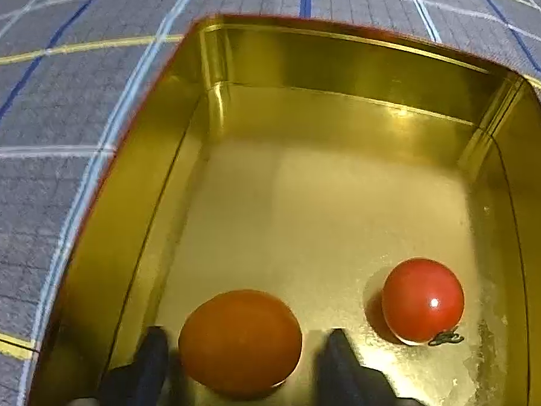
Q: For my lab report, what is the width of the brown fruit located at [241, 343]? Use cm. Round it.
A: approximately 4 centimeters
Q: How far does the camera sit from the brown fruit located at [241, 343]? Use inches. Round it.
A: approximately 4 inches
